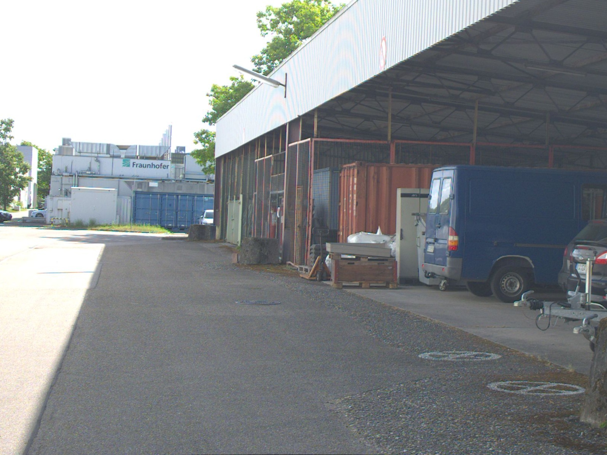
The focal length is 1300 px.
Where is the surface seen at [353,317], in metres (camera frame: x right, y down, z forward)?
(0.72, 1.28, 18.69)

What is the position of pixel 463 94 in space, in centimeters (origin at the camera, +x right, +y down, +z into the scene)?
(477, -396, 3902)

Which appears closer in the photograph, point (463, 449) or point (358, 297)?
point (463, 449)

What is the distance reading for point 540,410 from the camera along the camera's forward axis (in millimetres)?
10026

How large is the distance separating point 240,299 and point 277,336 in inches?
234

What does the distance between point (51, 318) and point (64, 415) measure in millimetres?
7864

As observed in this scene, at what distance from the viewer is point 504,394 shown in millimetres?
10877

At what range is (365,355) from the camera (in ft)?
45.3

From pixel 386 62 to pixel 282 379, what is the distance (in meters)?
12.2

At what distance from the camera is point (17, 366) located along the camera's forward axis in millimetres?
12231

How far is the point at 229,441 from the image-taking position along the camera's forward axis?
8489 mm

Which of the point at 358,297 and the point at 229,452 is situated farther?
the point at 358,297

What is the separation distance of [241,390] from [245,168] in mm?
44137

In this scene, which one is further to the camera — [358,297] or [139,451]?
[358,297]

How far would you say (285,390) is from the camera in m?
11.0

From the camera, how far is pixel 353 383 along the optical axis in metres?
11.5

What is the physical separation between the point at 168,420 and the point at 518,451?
259cm

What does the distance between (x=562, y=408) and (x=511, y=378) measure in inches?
72.5

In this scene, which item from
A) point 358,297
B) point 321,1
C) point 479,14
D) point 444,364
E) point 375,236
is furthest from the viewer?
point 321,1

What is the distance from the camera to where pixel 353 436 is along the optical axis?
883 cm

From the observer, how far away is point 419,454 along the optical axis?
8.19 m

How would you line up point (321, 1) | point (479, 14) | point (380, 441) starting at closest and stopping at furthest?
1. point (380, 441)
2. point (479, 14)
3. point (321, 1)

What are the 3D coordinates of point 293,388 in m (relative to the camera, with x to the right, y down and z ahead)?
(-0.09, 1.36, 11.06)
